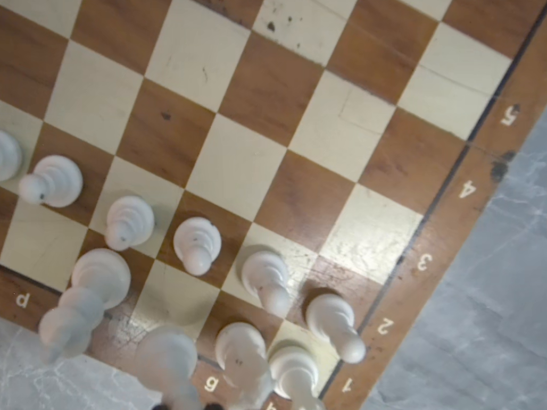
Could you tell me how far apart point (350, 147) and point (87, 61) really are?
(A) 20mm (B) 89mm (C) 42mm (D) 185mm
(B)
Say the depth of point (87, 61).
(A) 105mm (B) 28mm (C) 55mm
(A)
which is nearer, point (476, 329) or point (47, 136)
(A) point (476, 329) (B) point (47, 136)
(B)
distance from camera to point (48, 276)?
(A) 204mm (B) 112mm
(B)
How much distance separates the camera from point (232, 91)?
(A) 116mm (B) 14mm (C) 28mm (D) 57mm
(A)
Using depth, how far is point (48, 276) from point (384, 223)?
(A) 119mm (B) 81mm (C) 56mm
(A)
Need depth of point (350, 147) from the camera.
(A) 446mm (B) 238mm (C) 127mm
(C)
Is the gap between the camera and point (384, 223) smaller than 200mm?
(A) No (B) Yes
(B)
